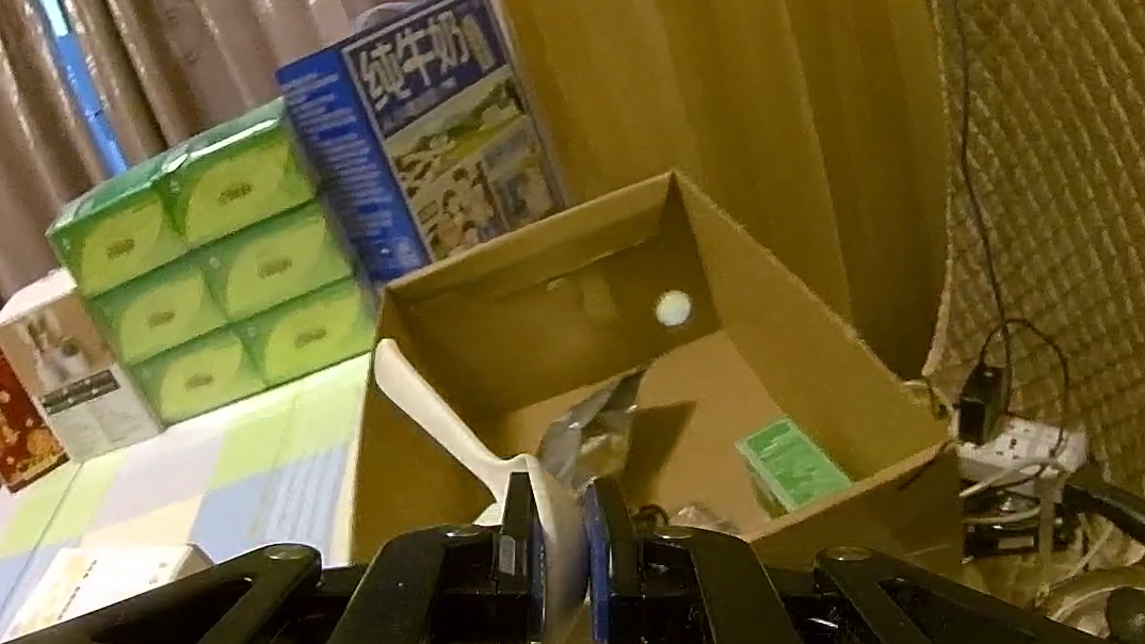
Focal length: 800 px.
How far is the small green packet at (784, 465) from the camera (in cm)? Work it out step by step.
Actual size ~ 3.5 cm
Opposite edges: (753, 480), (821, 449)
Apparent size = sqrt((821 - 753)**2 + (480 - 449)**2) = 75 px
Depth = focal length * actual size / apparent size = 800 * 3.5 / 75 = 37.3 cm
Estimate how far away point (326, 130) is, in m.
0.668
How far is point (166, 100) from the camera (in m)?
1.480
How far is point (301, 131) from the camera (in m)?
0.682
